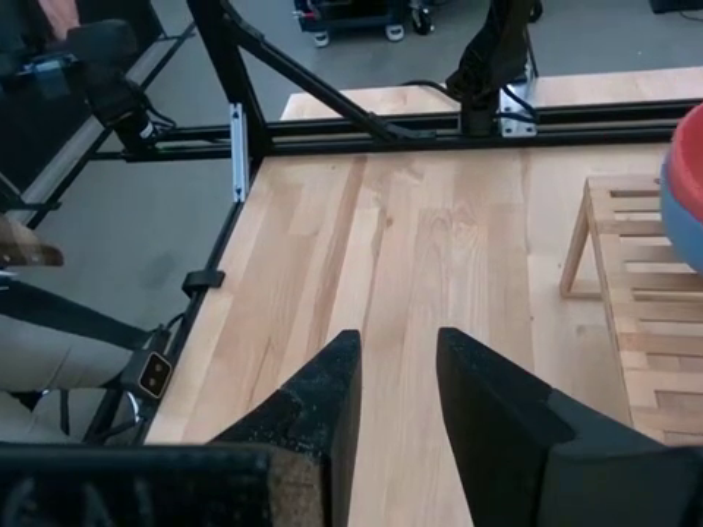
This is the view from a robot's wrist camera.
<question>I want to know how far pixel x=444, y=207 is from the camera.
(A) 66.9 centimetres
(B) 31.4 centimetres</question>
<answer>A</answer>
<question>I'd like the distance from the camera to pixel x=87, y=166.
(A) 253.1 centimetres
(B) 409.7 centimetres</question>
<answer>A</answer>
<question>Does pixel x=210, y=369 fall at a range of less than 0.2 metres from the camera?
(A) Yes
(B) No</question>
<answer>B</answer>
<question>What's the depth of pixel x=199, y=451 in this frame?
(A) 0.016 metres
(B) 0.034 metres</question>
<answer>B</answer>
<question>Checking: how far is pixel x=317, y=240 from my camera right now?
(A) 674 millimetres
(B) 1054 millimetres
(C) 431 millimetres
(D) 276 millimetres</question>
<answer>A</answer>
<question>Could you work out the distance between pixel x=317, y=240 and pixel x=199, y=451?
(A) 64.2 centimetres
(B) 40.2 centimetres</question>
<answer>A</answer>
